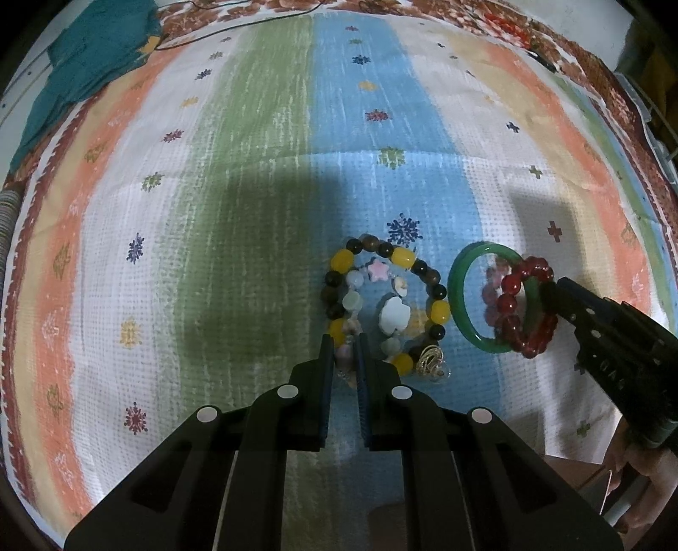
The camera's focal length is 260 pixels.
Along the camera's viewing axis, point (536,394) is 5 inches out.
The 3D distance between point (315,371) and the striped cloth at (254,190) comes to 5 inches.
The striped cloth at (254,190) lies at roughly 6 inches from the camera.
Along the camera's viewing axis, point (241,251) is 6 inches out.
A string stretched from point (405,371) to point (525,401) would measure 4 inches.
